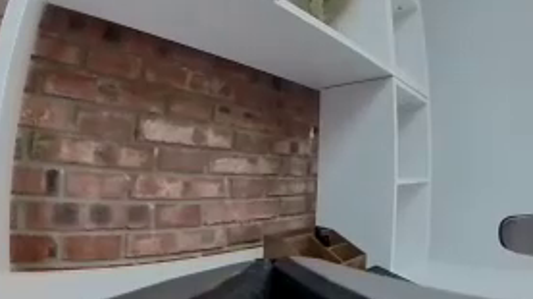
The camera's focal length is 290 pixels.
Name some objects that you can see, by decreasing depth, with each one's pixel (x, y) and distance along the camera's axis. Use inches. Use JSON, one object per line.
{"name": "white cabinet", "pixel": [374, 170], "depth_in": 26.5}
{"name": "brown wooden box", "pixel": [324, 244], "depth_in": 25.5}

